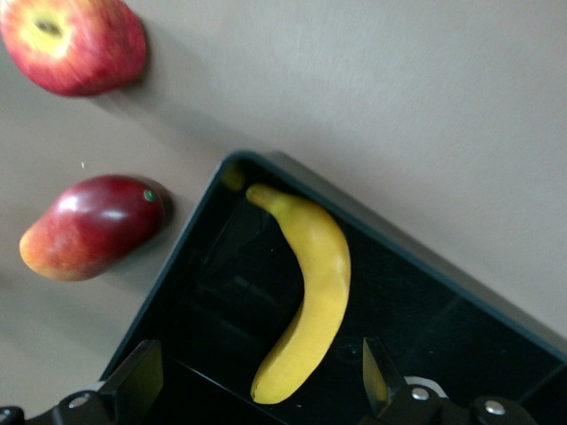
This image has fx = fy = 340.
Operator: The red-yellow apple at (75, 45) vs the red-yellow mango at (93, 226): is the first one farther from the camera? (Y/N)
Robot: N
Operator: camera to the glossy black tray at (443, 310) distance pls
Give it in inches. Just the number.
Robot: 10.9
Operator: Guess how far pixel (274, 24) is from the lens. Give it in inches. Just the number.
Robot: 9.0
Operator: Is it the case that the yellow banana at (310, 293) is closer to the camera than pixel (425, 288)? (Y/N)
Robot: Y
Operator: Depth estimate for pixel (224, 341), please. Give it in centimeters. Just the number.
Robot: 30.8
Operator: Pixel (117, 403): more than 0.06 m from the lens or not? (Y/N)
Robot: Y
